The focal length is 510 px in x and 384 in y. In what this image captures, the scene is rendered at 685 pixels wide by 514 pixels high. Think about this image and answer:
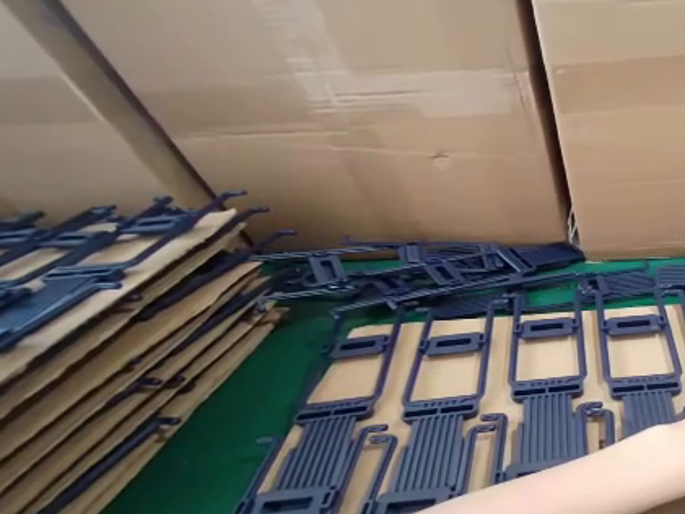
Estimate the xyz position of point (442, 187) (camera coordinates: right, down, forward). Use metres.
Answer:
(0.090, -0.094, 0.552)

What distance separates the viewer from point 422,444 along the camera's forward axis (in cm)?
33.8

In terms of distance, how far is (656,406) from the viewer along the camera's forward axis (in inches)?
11.04

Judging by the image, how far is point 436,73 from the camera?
46.8 centimetres

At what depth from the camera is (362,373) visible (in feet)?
1.415

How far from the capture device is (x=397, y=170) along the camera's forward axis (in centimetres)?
55.6

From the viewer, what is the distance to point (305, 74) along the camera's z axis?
51.8cm

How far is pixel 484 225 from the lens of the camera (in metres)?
0.567

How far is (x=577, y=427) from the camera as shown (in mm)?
294

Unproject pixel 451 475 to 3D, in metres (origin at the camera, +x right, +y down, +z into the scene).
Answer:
(0.053, 0.169, 0.306)

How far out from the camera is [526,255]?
52.1 centimetres

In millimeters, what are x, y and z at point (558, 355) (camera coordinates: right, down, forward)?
(142, 97, 362)
